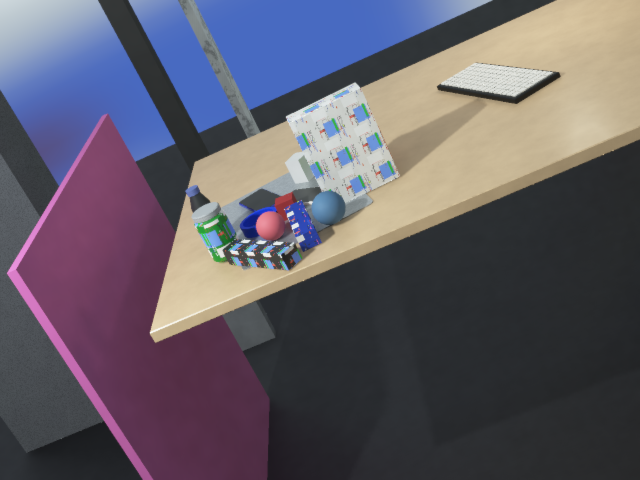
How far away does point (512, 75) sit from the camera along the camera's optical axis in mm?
2297

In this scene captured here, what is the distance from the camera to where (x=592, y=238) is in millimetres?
3261

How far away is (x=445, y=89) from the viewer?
96.46 inches

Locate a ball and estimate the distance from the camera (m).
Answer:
(270, 225), 2.047 m

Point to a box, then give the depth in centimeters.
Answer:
(302, 226), 198.5 centimeters

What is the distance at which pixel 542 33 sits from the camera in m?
2.530

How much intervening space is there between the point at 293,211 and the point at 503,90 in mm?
581

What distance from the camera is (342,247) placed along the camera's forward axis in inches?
75.16

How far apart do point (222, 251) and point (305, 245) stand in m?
0.206

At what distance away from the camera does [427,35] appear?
639.8 cm

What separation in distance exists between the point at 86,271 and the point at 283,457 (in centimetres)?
102.7

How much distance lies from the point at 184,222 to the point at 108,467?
126.6cm

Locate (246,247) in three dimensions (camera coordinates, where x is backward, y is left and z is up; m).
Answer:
(-2.012, 0.153, -0.016)

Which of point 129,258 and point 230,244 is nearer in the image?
point 230,244

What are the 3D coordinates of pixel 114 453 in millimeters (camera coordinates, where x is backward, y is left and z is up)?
(-3396, 724, -752)

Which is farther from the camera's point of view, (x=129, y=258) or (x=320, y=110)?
(x=129, y=258)

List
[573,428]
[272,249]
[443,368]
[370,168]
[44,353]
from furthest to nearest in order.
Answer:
[44,353] → [443,368] → [573,428] → [370,168] → [272,249]

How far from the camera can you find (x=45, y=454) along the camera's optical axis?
142.19 inches

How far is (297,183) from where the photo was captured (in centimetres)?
233.5
